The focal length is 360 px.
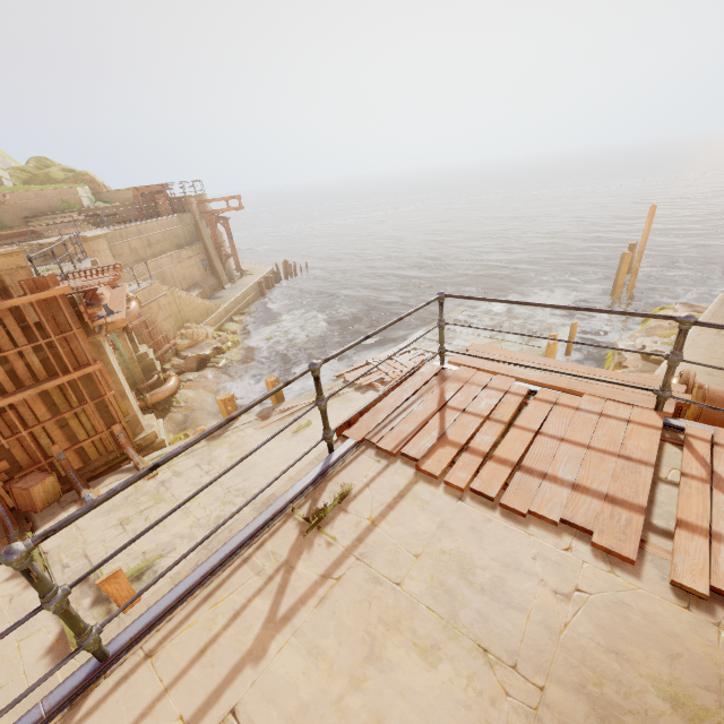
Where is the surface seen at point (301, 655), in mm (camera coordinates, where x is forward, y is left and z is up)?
(2033, 340, -1649)

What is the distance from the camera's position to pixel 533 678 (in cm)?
183

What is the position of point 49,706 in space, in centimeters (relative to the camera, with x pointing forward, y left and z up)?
(192, 166, -183)

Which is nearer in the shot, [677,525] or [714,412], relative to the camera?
[677,525]

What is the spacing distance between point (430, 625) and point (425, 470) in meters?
1.17

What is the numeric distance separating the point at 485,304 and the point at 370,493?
23.8 metres

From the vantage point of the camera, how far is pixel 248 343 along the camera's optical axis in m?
23.0

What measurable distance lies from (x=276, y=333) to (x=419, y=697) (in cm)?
2354

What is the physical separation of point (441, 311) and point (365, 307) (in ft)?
81.5

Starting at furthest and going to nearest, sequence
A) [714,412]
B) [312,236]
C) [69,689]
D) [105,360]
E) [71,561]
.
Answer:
1. [312,236]
2. [105,360]
3. [71,561]
4. [714,412]
5. [69,689]

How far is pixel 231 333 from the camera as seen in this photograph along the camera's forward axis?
78.7ft

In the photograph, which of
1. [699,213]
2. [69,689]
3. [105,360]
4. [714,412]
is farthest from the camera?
[699,213]

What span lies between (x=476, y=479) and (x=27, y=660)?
717 centimetres

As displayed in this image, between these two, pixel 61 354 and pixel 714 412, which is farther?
pixel 61 354

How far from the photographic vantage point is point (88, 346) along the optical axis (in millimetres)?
8727

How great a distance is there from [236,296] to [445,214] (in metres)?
59.6

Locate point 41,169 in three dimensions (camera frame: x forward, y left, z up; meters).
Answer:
(29.09, 25.78, 15.50)

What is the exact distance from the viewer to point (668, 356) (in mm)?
3156

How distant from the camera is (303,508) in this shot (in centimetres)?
294

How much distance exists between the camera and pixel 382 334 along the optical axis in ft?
77.5

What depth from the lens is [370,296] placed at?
31078mm

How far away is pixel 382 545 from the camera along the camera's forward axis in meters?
2.57

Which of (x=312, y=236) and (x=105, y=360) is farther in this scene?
(x=312, y=236)
